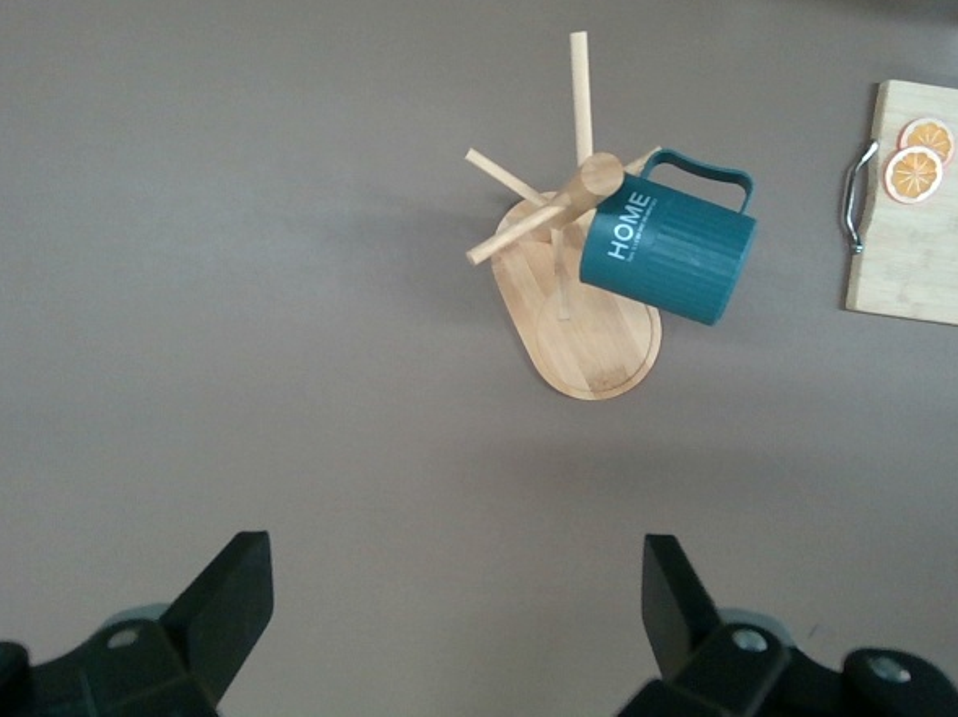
the teal cup at (x=666, y=249) along-axis offset from the fingertips (centimetres): 24.0
the teal cup at (x=666, y=249) side relative to gripper (left/right): right
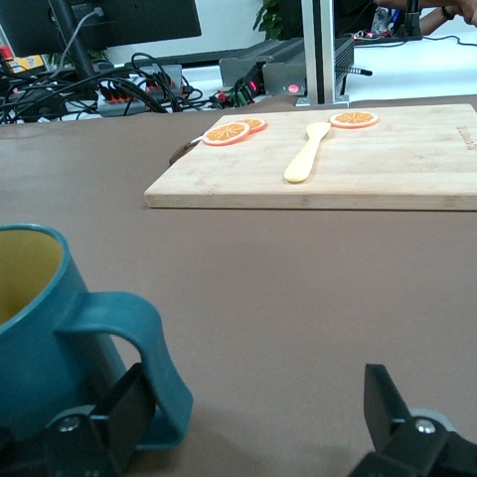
the rectangular wooden cutting board at (x=426, y=158) along-axis offset from the fingertips (centimetres): 20.7
the teal cup at (x=40, y=357) side relative to gripper (left/right): left
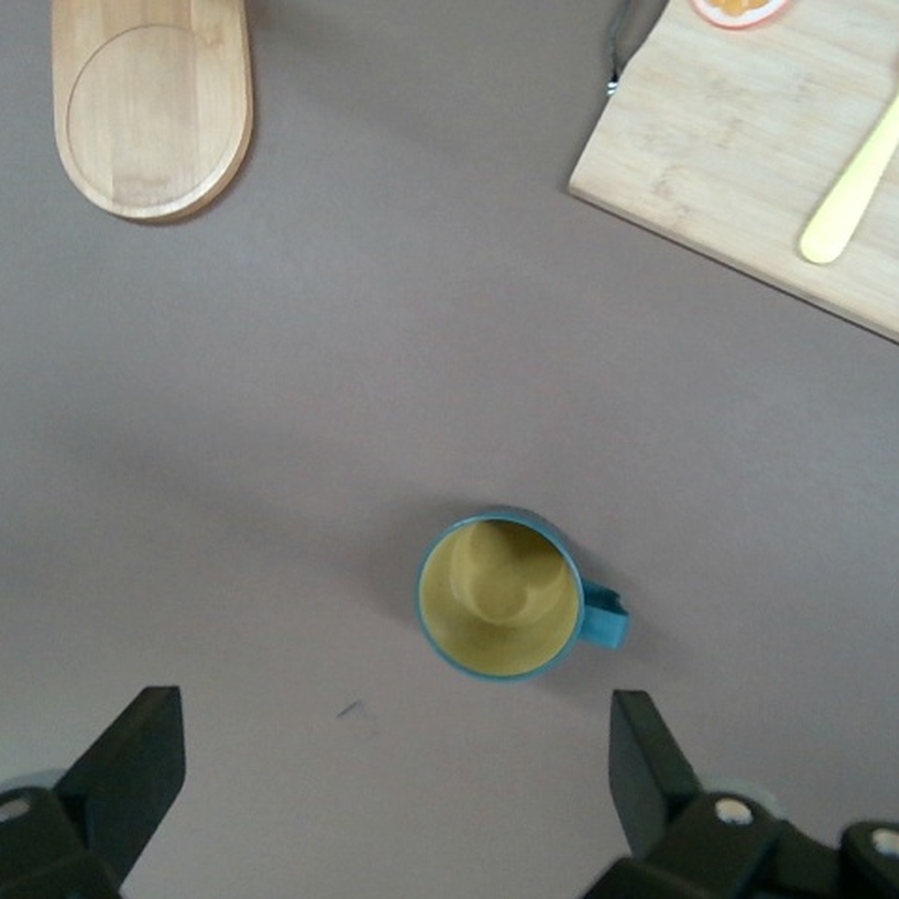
the rectangular wooden cutting board at (x=725, y=135) along-axis offset from the fingertips (centimetres): 26.9
the rectangular wooden cutting board at (x=725, y=135) side relative to gripper (left/right): right
